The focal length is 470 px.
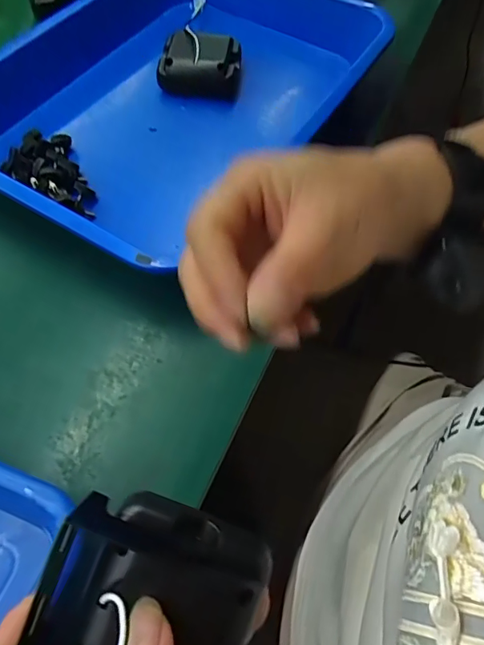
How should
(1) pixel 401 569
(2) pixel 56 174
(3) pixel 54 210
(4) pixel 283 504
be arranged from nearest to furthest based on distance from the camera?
(1) pixel 401 569, (3) pixel 54 210, (2) pixel 56 174, (4) pixel 283 504

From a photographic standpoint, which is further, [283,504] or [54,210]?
[283,504]

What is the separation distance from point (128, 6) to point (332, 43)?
0.716 feet

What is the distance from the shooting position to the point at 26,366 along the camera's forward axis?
0.994ft

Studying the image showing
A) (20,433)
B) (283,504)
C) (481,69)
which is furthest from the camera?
(481,69)

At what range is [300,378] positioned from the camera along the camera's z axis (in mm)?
493

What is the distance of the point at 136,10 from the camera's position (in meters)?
0.500

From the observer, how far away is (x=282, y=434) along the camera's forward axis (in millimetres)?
499

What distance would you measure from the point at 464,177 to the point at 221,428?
0.193 metres

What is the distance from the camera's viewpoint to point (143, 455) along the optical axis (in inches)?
10.98

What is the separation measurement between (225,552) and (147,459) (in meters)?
0.111

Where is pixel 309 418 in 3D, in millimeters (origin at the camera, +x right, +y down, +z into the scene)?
(72, 102, 497)

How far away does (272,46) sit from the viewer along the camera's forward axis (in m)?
0.509

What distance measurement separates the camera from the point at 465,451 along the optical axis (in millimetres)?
212

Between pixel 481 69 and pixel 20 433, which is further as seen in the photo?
pixel 481 69

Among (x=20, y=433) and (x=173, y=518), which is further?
(x=20, y=433)

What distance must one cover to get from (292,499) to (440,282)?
331mm

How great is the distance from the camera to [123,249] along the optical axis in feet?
0.965

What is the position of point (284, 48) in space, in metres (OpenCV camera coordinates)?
(0.046, -0.294, 0.504)

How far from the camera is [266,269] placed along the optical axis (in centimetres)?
18.1

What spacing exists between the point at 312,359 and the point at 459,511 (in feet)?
0.971

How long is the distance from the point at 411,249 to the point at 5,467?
24.6cm

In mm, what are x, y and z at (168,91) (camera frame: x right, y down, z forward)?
(-68, -213, 433)
